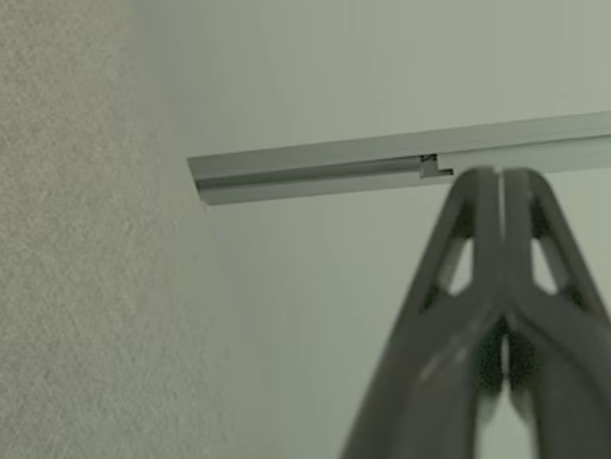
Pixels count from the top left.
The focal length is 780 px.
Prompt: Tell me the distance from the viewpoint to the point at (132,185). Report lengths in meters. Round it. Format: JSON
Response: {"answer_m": 0.35}

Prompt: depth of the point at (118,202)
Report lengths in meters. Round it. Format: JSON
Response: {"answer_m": 0.34}

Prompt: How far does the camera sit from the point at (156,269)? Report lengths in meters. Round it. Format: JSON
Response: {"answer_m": 0.37}

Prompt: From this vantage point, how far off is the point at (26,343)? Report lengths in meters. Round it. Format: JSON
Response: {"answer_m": 0.28}

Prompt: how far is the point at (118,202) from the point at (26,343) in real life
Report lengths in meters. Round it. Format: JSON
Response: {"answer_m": 0.08}

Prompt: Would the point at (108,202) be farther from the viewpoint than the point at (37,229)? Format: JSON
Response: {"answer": true}

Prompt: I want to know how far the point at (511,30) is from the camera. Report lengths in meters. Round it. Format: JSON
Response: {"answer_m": 0.52}

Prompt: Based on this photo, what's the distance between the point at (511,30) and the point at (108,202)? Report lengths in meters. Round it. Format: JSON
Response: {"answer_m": 0.31}

